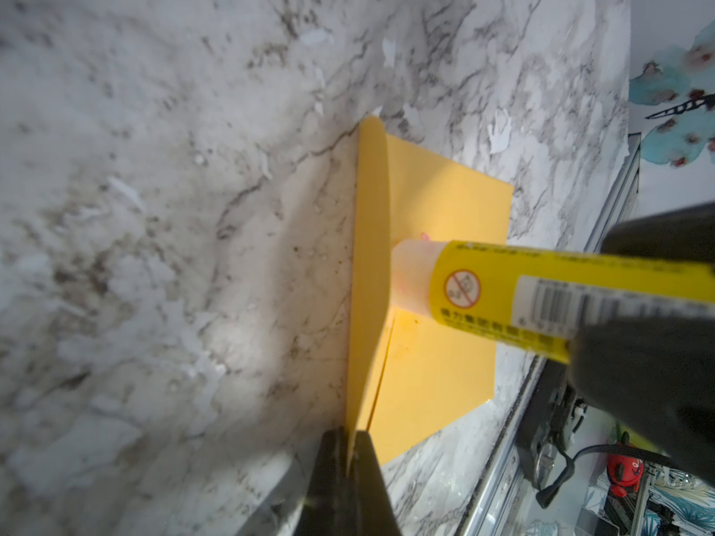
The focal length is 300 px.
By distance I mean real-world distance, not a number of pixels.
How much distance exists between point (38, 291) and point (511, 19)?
20.6 cm

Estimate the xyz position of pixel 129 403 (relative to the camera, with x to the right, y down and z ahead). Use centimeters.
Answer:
(-4.6, 2.6, 5.8)

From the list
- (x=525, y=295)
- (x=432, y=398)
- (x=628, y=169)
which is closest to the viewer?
(x=525, y=295)

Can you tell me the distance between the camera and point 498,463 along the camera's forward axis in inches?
7.76

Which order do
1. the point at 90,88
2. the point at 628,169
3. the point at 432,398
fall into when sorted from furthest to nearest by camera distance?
the point at 628,169, the point at 432,398, the point at 90,88

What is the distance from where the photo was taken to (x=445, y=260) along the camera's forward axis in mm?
84

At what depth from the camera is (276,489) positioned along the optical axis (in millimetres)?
85

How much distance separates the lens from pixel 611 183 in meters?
0.354

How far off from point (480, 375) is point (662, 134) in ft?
1.392

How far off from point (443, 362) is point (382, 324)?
6.1cm

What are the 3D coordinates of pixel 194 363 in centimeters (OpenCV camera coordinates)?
(-3.7, 2.0, 6.6)

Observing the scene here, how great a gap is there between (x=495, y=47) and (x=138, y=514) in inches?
8.06

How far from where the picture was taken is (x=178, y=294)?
0.203 ft

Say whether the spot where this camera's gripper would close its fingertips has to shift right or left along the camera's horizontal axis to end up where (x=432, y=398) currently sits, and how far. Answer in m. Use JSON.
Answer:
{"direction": "right", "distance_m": 0.038}

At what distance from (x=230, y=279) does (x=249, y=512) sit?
6.1cm

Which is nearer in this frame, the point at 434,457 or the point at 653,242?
the point at 653,242

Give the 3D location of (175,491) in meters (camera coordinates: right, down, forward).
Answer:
(-0.042, 0.048, 0.066)

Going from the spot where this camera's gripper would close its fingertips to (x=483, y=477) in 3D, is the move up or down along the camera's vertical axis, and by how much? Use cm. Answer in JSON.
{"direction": "down", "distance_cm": 7.0}

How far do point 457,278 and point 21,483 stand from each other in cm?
9.6

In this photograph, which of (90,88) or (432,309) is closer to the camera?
(90,88)

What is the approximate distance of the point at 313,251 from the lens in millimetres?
85

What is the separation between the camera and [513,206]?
0.180m

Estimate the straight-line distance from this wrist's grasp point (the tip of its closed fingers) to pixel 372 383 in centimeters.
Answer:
2.1

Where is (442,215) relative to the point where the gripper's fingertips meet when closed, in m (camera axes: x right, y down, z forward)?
(0.040, -0.072, 0.030)

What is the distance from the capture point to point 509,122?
0.166m

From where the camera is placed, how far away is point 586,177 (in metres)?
0.282

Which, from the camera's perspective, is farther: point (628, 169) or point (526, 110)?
point (628, 169)
